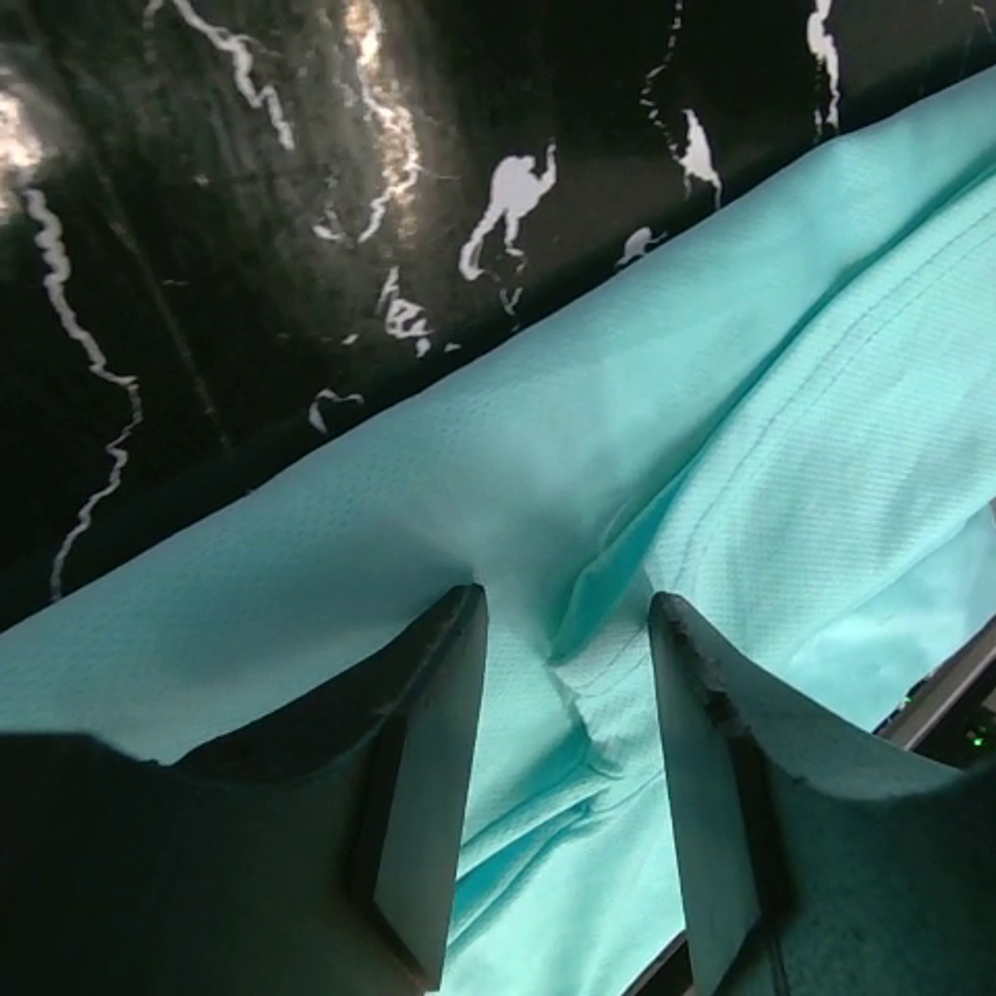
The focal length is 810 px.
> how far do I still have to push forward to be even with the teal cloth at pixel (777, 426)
4.2 centimetres
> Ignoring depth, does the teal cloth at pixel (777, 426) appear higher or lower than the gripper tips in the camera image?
higher
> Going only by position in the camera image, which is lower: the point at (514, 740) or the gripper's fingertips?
the point at (514, 740)
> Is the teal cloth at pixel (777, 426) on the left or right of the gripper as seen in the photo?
right
